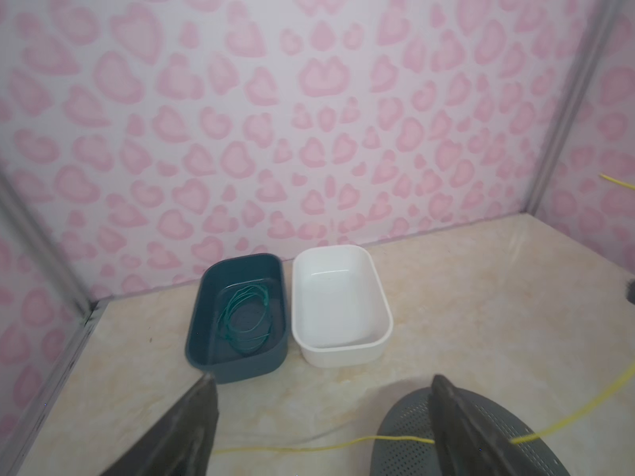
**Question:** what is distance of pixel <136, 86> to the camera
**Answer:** 46.2 cm.

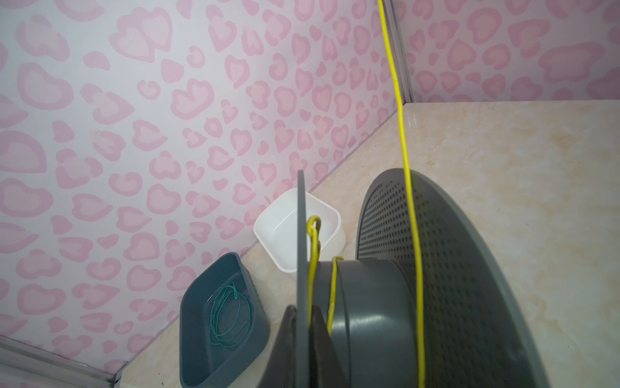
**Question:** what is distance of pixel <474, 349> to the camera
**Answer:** 7.6 cm.

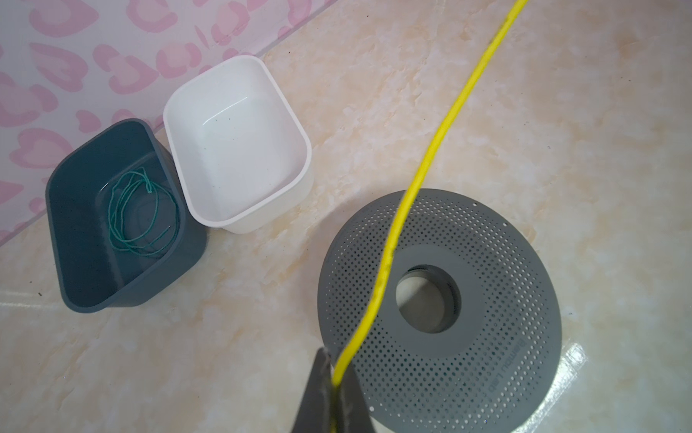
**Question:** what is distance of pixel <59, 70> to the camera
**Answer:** 33.9 cm.

